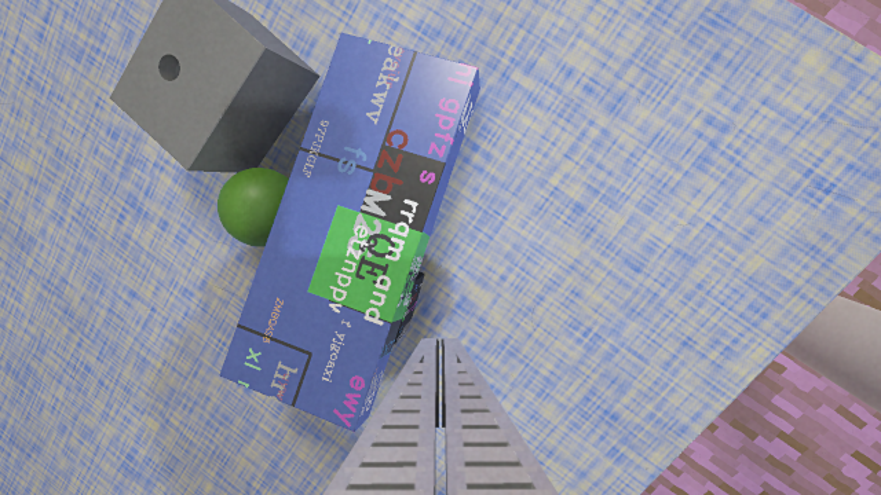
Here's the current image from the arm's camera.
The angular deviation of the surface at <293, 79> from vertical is 0 deg.
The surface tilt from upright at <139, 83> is 90 deg.
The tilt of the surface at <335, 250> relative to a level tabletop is 14 deg.
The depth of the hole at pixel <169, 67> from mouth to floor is 1 cm.
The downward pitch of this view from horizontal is 75 deg.
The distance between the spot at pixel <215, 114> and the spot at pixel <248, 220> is 5 cm.
